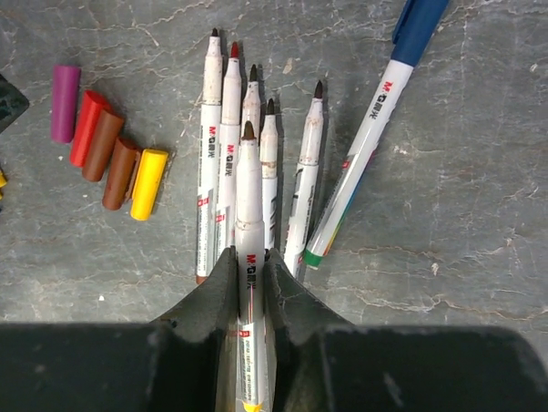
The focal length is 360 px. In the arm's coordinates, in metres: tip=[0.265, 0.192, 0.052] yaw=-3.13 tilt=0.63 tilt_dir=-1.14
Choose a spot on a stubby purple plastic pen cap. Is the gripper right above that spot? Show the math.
Stubby purple plastic pen cap: at (65, 75)
Going straight down, the gripper lands at: (271, 231)
Gap right in the image ~ -0.108 m
Gap up in the image ~ 0.075 m
Image right, in the arm's axes = (cos(yaw), sin(yaw)) = (cos(-3.13), sin(-3.13)) = (-1.000, -0.012)
Image up, in the arm's axes = (-sin(yaw), cos(yaw)) = (0.012, -1.000)
Move = gap right * image right + gap up * image up = -0.108 * (-1.000, -0.012) + 0.075 * (0.012, -1.000) = (0.109, -0.074) m
Target = tip + move = (0.265, 0.192) + (0.109, -0.074) = (0.374, 0.118) m
Distance to move = sqrt(0.109**2 + (-0.074)**2) = 0.132 m
Lined up (within 0.02 m)? 0.132 >= 0.02, so no
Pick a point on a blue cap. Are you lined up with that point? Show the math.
Blue cap: at (421, 15)
Going straight down, the gripper lands at: (271, 231)
Gap right in the image ~ 0.057 m
Gap up in the image ~ 0.094 m
Image right, in the arm's axes = (cos(yaw), sin(yaw)) = (cos(-3.13), sin(-3.13)) = (-1.000, -0.012)
Image up, in the arm's axes = (-sin(yaw), cos(yaw)) = (0.012, -1.000)
Move = gap right * image right + gap up * image up = 0.057 * (-1.000, -0.012) + 0.094 * (0.012, -1.000) = (-0.056, -0.095) m
Target = tip + move = (0.265, 0.192) + (-0.056, -0.095) = (0.209, 0.097) m
Distance to move = sqrt((-0.056)**2 + (-0.095)**2) = 0.110 m
Lined up (within 0.02 m)? 0.110 >= 0.02, so no
